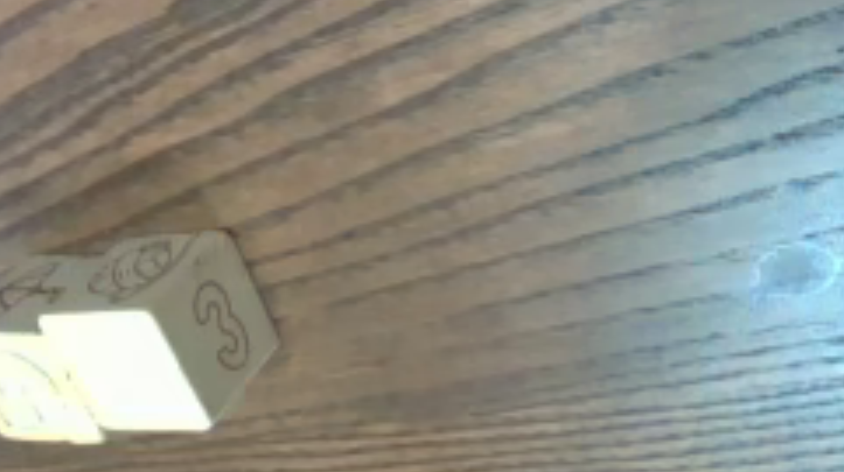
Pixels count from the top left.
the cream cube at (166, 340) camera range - 21.8 cm
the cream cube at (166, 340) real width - 4.1 cm
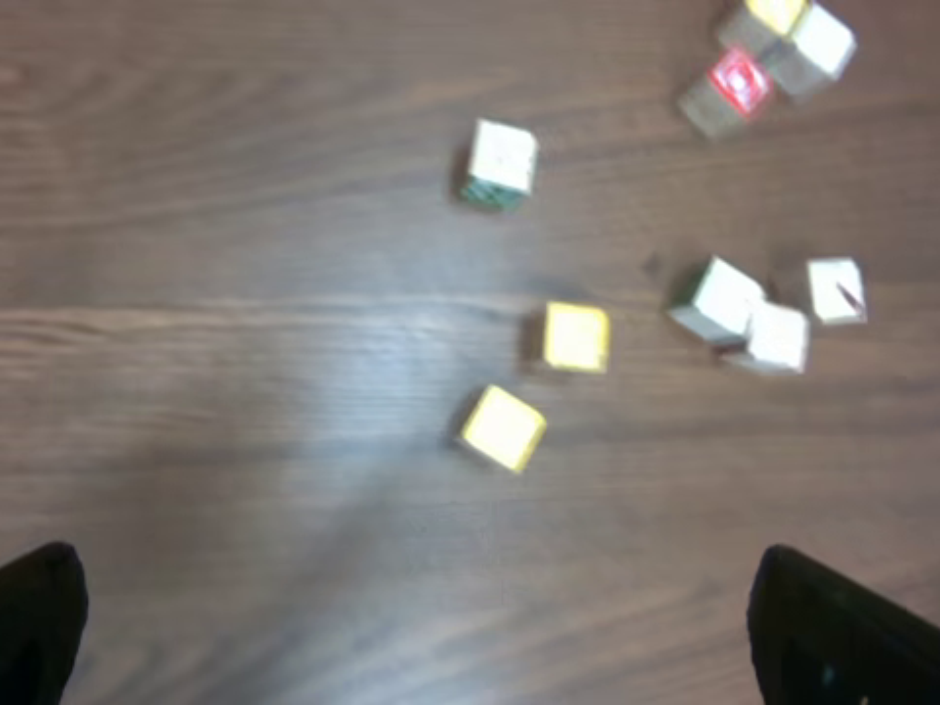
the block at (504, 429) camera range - 30.2 cm
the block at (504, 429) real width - 3.4 cm
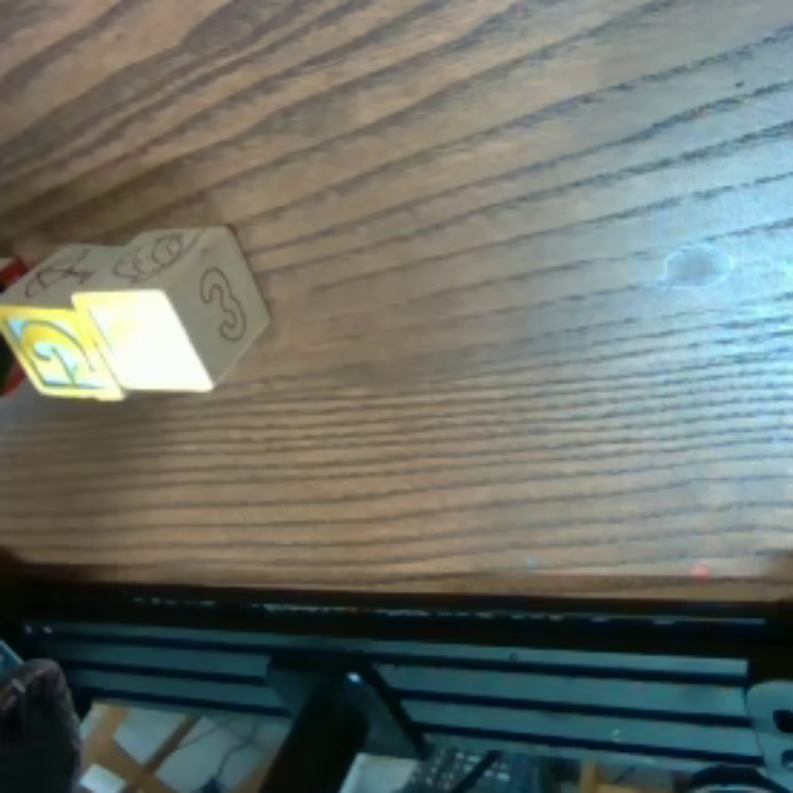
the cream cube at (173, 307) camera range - 21.4 cm
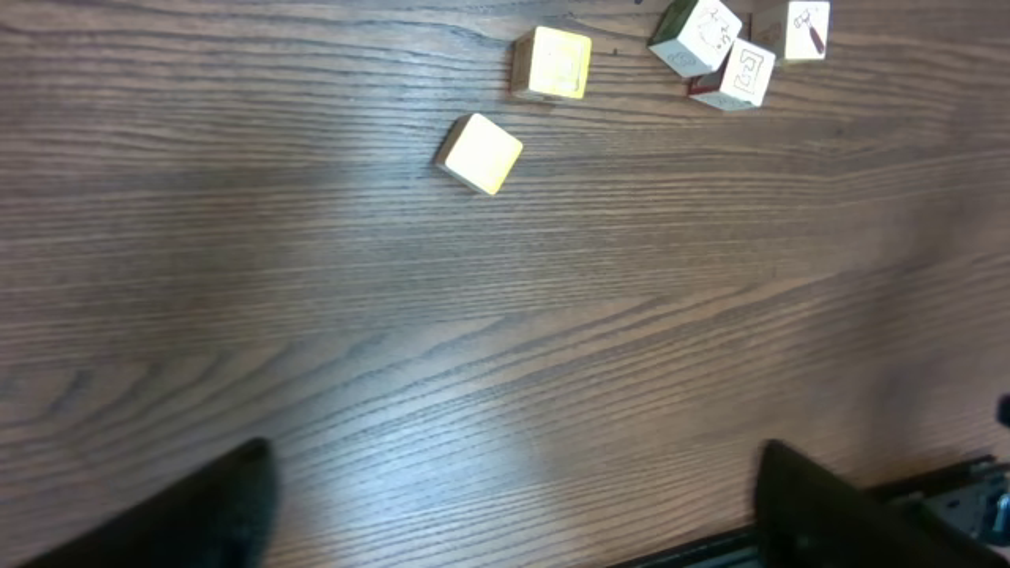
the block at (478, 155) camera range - 24.6 cm
